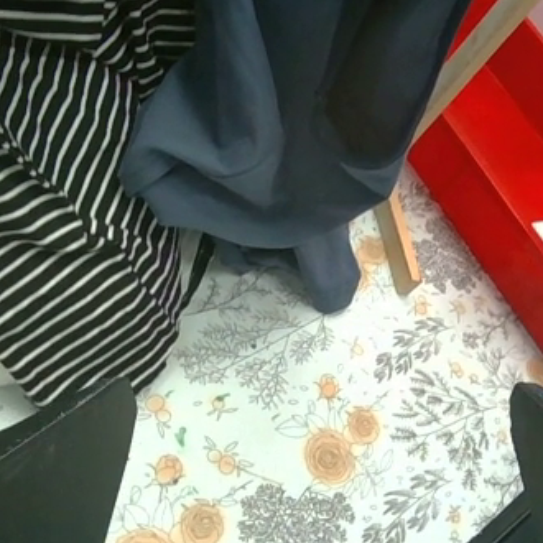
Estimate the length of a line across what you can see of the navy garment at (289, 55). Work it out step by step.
Real size ~ 14.2 cm
Endpoints: (197, 15), (421, 114)
Size in the image = sqrt((421 - 197)**2 + (114 - 15)**2) = 245 px
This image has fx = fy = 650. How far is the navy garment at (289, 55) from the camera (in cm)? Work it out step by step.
Distance from the camera = focal length * real size / size in the image = 650 * 14.2 / 245 = 37.7 cm
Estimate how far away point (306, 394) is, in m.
0.473
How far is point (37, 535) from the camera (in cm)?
10.2
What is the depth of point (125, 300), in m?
0.374
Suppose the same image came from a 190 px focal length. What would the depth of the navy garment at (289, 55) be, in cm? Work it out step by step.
Distance from the camera = focal length * real size / size in the image = 190 * 14.2 / 245 = 11.0 cm
